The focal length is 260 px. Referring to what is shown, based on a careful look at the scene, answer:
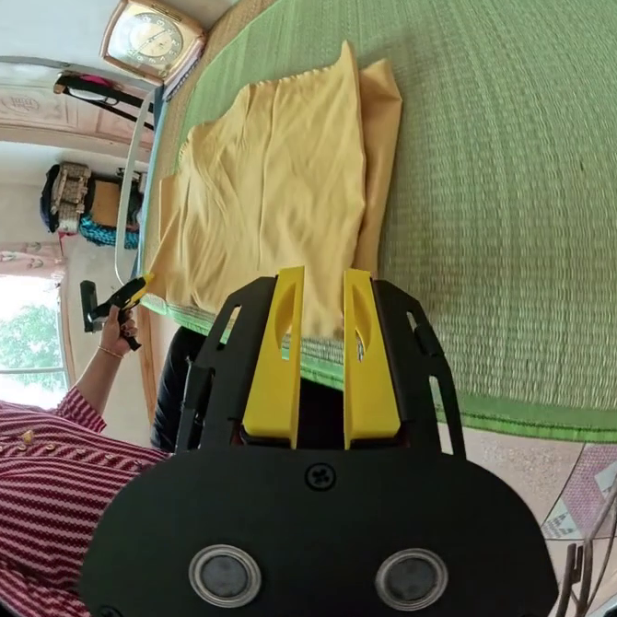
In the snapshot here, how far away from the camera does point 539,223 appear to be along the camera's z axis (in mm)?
159

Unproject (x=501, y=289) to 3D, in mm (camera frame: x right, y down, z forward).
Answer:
(172, -13, 190)

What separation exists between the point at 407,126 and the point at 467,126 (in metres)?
0.069

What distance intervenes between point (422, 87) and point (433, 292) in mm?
237

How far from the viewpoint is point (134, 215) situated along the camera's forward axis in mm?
2122

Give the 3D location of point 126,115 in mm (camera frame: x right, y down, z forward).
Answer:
(-1077, -1075, 985)

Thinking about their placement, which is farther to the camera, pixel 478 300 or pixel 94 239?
pixel 94 239

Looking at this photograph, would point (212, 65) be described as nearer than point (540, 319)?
No

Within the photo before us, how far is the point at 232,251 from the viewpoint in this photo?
1.387ft

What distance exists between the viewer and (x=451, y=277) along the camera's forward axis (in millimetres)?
221

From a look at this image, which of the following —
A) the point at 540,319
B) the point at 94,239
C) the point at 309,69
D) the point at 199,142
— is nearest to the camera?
the point at 540,319

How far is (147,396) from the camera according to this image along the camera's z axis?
3.138 metres

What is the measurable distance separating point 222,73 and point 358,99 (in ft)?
1.920

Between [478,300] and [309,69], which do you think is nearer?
[478,300]

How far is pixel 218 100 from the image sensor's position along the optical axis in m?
0.510

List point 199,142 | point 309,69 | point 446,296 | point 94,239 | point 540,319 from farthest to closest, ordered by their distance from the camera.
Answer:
1. point 94,239
2. point 199,142
3. point 309,69
4. point 446,296
5. point 540,319

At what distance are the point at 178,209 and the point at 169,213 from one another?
0.243 ft

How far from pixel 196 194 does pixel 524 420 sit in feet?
2.201

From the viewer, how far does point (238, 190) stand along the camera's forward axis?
407 mm

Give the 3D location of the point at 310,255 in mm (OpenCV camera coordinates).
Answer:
(2, -62, 297)

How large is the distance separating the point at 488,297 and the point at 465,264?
0.124 ft

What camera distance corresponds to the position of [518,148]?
157mm

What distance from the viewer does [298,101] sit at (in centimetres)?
30.5
